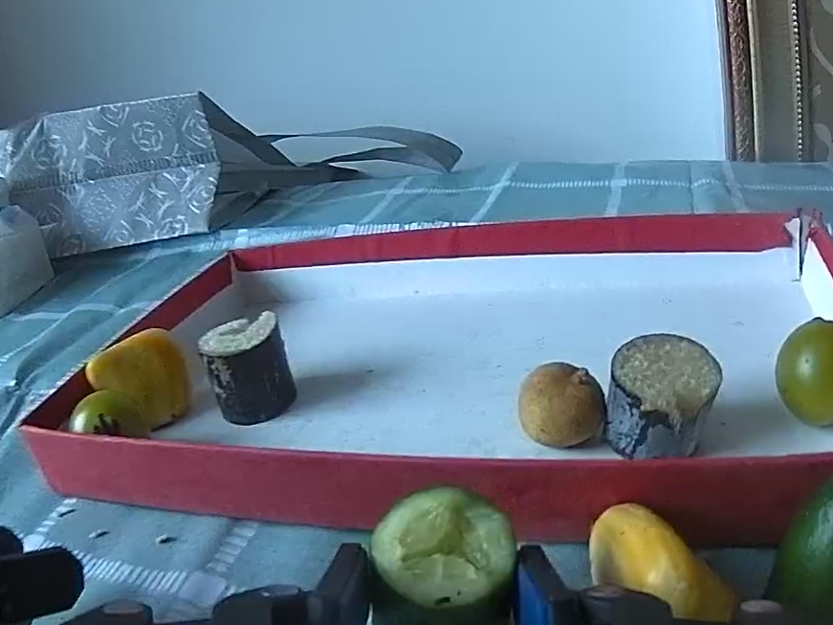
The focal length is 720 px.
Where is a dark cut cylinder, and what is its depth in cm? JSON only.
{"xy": [248, 368], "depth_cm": 27.5}
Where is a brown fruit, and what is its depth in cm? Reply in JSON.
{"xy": [561, 405], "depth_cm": 22.9}
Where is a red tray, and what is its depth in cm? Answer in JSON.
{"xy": [294, 481], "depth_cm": 21.3}
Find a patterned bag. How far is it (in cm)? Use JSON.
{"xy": [102, 170], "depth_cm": 54.9}
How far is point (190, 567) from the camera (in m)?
0.220
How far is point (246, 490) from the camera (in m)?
0.223
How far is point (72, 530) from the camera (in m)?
0.245
